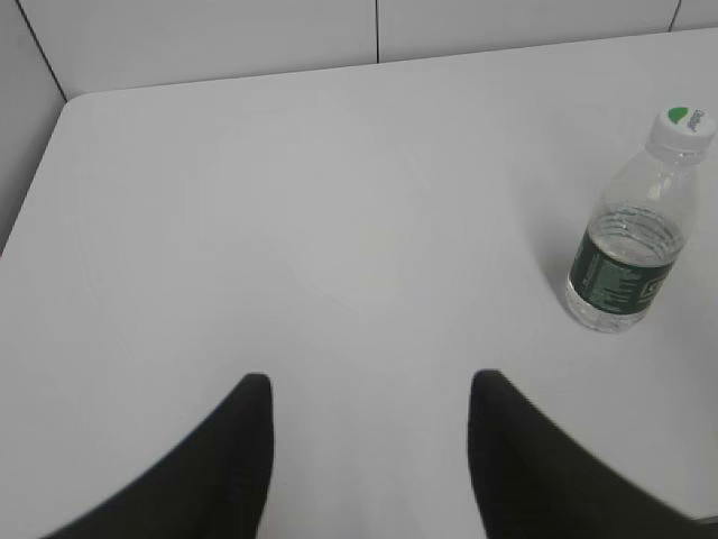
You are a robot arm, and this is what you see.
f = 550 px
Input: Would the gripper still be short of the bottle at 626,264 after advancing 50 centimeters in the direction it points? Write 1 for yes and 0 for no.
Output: 0
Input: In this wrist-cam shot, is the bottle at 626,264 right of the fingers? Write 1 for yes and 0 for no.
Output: 1
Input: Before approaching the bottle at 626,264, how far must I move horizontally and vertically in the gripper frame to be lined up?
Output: right: 16.6 centimeters; down: 5.8 centimeters
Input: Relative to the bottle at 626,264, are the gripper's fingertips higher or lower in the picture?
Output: lower
